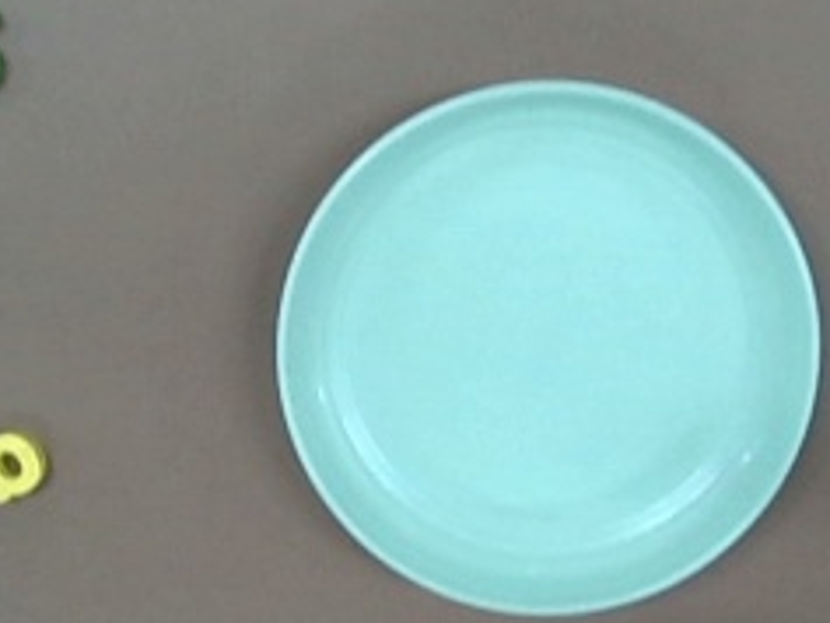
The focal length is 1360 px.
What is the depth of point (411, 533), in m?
0.526
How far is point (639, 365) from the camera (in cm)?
51.6
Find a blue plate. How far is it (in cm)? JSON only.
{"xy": [551, 334], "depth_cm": 51.5}
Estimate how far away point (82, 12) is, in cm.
49.9
